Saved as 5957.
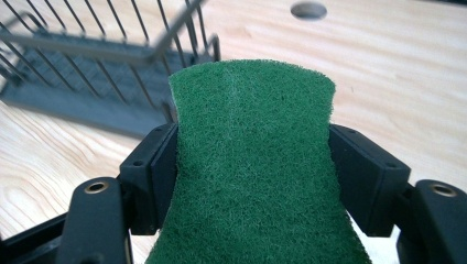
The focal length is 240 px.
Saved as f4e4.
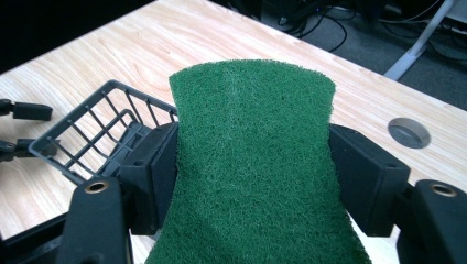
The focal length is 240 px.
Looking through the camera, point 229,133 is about 0.084 m away.
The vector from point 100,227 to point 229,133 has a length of 0.047 m.
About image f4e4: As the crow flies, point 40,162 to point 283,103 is 0.344 m.
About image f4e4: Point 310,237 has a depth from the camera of 0.074 m.
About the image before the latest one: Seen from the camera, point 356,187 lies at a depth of 0.075 m.
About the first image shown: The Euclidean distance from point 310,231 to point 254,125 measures 0.040 m.
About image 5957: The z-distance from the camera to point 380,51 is 0.275 m.
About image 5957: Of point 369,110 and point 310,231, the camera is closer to point 310,231.
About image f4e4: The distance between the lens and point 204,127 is 0.086 m.
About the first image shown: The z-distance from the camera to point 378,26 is 0.302 m.
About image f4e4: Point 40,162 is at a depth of 0.302 m.
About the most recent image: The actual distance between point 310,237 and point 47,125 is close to 0.394 m.
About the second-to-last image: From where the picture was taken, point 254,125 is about 0.087 m away.
